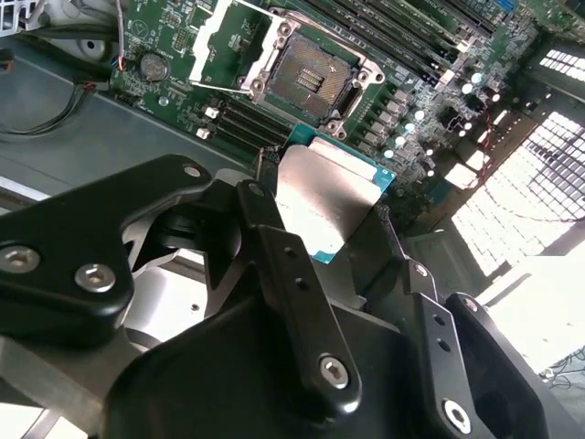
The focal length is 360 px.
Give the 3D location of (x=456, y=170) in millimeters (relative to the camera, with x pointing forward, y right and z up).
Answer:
(304, 139, 40)

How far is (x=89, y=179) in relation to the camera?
0.719ft

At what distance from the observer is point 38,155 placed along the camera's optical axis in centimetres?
21.3

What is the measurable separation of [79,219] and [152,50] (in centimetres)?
25.4

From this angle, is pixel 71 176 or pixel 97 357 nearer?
pixel 97 357

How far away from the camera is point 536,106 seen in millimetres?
275

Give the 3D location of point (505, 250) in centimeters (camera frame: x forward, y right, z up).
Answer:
(25.3, 15.0, -2.3)

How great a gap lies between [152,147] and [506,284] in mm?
270

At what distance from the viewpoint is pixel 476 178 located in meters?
0.306

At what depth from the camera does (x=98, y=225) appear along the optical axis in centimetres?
7.3

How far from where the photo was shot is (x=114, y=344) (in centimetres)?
6.3

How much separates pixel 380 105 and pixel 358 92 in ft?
0.078

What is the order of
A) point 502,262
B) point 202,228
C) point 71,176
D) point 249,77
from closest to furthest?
1. point 202,228
2. point 71,176
3. point 502,262
4. point 249,77

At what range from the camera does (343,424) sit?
0.062 m

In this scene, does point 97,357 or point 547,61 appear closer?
point 97,357

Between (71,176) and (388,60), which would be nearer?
(71,176)

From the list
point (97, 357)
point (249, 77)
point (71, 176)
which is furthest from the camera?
point (249, 77)

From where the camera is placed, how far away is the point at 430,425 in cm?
6.4

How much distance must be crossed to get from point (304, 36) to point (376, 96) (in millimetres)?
75

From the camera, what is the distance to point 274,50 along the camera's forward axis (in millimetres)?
273

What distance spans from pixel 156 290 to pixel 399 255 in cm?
34.0

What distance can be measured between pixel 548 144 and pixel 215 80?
0.257 m

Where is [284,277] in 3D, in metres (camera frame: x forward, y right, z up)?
(0.078, -0.001, -0.013)
